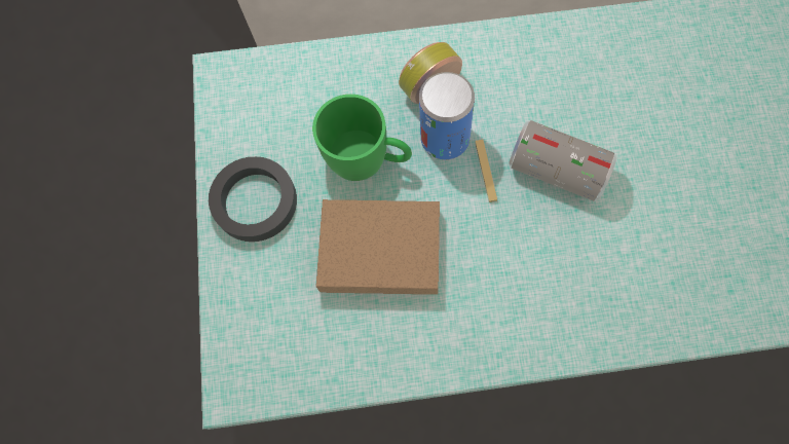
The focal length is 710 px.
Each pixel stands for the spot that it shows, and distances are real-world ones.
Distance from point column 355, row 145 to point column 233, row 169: 160 millimetres
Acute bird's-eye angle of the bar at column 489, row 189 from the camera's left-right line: 80 deg
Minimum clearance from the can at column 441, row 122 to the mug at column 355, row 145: 26 millimetres
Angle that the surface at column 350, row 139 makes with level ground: 0 deg
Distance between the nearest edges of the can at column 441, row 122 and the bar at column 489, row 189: 7 millimetres
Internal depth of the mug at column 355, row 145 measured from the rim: 82 millimetres
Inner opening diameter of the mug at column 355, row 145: 80 millimetres
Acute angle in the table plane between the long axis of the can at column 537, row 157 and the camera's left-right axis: 25 deg
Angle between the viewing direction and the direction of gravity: 18 deg
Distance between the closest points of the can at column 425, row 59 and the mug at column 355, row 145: 53 millimetres
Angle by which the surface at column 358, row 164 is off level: 89 deg
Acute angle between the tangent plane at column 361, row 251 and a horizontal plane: 0 deg
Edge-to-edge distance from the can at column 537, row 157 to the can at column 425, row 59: 113 millimetres
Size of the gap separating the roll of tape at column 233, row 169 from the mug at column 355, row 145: 49 millimetres
